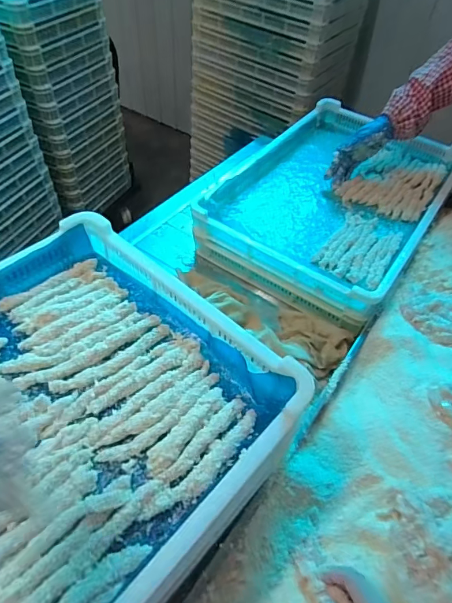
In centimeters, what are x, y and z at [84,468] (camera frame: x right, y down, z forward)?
(-13.3, 15.7, 39.2)

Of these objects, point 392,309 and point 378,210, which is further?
point 378,210

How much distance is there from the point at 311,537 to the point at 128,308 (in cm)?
35.2

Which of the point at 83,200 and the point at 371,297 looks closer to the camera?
the point at 371,297

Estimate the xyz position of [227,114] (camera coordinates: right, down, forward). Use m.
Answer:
(0.009, -0.892, 1.983)

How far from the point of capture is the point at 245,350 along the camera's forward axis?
0.456 m

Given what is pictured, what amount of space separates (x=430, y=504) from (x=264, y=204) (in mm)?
622

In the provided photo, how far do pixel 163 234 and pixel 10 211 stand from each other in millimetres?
837

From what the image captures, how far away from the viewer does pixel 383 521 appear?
0.496m

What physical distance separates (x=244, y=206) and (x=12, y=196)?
38.75 inches

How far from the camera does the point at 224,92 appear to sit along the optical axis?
193.5 centimetres

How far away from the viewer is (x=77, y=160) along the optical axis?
5.679 feet

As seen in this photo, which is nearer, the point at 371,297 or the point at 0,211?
the point at 371,297

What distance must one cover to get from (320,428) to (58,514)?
34.5cm

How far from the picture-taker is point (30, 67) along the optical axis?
1.395m

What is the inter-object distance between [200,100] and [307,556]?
6.627ft

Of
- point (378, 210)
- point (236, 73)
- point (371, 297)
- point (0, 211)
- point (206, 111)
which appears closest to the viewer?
point (371, 297)

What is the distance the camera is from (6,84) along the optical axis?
4.208 ft

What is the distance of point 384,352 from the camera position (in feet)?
2.105

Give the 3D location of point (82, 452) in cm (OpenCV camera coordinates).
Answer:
(-13.9, 14.6, 40.2)

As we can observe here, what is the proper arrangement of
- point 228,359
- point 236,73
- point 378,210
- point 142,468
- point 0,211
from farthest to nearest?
1. point 236,73
2. point 0,211
3. point 378,210
4. point 228,359
5. point 142,468

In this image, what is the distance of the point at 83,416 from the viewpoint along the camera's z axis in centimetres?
42.7

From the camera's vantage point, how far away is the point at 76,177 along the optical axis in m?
1.759
